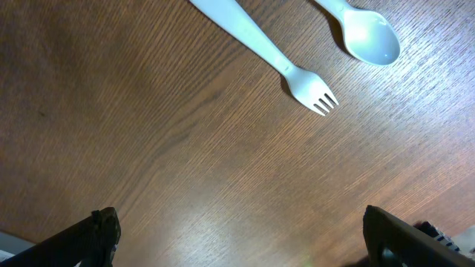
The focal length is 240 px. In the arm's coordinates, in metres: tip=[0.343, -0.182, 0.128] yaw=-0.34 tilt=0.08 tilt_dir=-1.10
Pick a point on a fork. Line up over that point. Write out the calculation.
Fork: pixel (225, 12)
Going straight down, the gripper lands at: (227, 100)
Offset right in the image ≈ -0.001 m
Offset up in the image ≈ 0.072 m
Image right, in the arm's axes = (cos(yaw), sin(yaw)) = (cos(-0.34), sin(-0.34)) = (0.943, -0.333)
Image up, in the arm's axes = (-sin(yaw), cos(yaw)) = (0.333, 0.943)
Move = offset right × image right + offset up × image up = -0.001 × (0.943, -0.333) + 0.072 × (0.333, 0.943) = (0.023, 0.068) m
Target = tip + move = (0.343, -0.182) + (0.023, 0.068) = (0.366, -0.114) m
Distance to move = √(0.023² + 0.068²) = 0.072 m
Lined up to begin with (within 0.02 m)? 0.072 ≥ 0.02, so no
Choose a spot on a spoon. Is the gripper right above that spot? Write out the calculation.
Spoon: pixel (369, 36)
Going straight down, the gripper lands at: (227, 100)
Offset right in the image ≈ 0.111 m
Offset up in the image ≈ 0.056 m
Image right, in the arm's axes = (cos(yaw), sin(yaw)) = (cos(-0.34), sin(-0.34)) = (0.943, -0.333)
Image up, in the arm's axes = (-sin(yaw), cos(yaw)) = (0.333, 0.943)
Move = offset right × image right + offset up × image up = 0.111 × (0.943, -0.333) + 0.056 × (0.333, 0.943) = (0.123, 0.016) m
Target = tip + move = (0.343, -0.182) + (0.123, 0.016) = (0.466, -0.166) m
Distance to move = √(0.123² + 0.016²) = 0.124 m
Lined up (within 0.02 m)? 0.124 ≥ 0.02, so no
